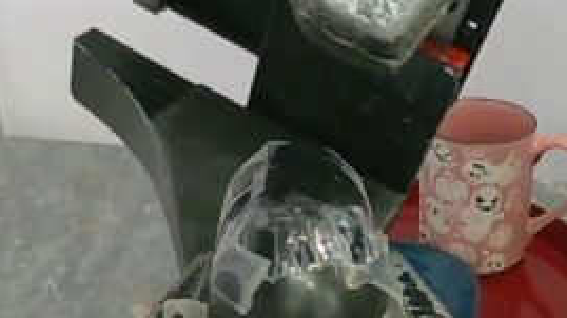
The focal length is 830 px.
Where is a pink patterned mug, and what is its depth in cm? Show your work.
Position in the image: (485, 150)
Edge pixels: (460, 256), (534, 119)
Apparent size = sqrt((534 - 460)^2 + (256 - 119)^2) = 156 px
Physical size: about 11.7 cm
Distance = focal length * physical size / apparent size = 830 * 11.7 / 156 = 62.2 cm
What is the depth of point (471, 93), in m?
0.823
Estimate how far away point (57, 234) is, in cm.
74.4
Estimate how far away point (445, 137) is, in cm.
61.5
